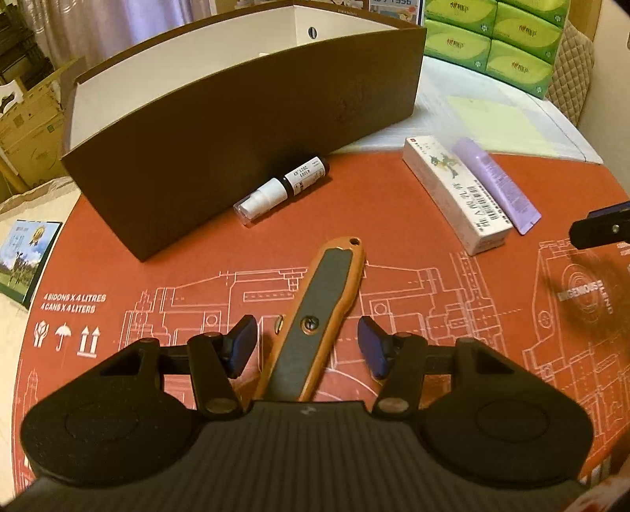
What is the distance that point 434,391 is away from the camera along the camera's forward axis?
0.15 m

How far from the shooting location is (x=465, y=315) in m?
0.18

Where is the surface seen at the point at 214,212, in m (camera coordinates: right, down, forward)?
(-0.078, -0.032, 0.235)

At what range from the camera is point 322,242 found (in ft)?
0.73

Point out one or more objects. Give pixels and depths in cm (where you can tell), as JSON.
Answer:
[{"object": "small spray bottle", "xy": [282, 191], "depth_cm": 23.4}, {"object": "red printed mat", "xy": [433, 299], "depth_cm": 18.9}, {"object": "small green box", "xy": [23, 256]}, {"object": "brown open box", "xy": [244, 114], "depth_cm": 18.7}]

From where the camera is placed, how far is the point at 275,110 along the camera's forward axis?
0.656 ft

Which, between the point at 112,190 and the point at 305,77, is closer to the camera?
the point at 112,190

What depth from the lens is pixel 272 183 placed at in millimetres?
233

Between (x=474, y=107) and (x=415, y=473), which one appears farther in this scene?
(x=474, y=107)

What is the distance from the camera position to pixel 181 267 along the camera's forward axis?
215 millimetres

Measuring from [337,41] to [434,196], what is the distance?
153 millimetres

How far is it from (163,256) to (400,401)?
21.5 centimetres

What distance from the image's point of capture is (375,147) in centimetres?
28.5

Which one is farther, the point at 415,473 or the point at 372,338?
the point at 372,338

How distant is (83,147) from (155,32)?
1499mm

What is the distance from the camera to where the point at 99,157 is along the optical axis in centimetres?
13.8

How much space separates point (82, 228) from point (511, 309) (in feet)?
1.33

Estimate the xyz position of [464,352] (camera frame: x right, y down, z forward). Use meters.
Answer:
(0.050, 0.033, 0.081)
